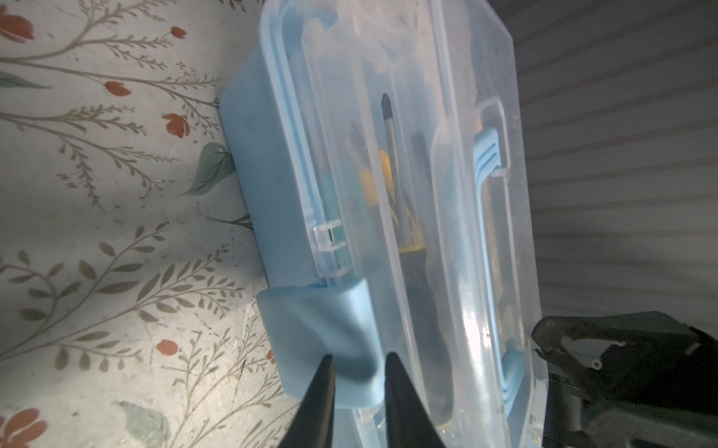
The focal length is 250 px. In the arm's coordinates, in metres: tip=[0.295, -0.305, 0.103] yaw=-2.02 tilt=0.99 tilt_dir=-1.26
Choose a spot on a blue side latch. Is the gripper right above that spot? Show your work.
Blue side latch: pixel (322, 322)
Spot straight below the gripper: (357, 370)
Offset right in the picture ~ -0.009 m
Offset up in the picture ~ 0.016 m
Picture right, in the arm's axes = (cos(yaw), sin(yaw)) = (cos(-2.02), sin(-2.02)) = (-0.434, -0.901)
Picture up, in the arm's axes = (-sin(yaw), cos(yaw)) = (0.901, -0.434)
Move = offset right * picture right + offset up * picture up = -0.009 * (-0.434, -0.901) + 0.016 * (0.901, -0.434) = (0.018, 0.001) m
Goal = tip + move = (0.295, -0.305) + (0.018, 0.001) = (0.313, -0.304) m
Distance to move = sqrt(0.018**2 + 0.001**2) = 0.018 m
Lined up (within 0.02 m)? 0.018 < 0.02, so yes
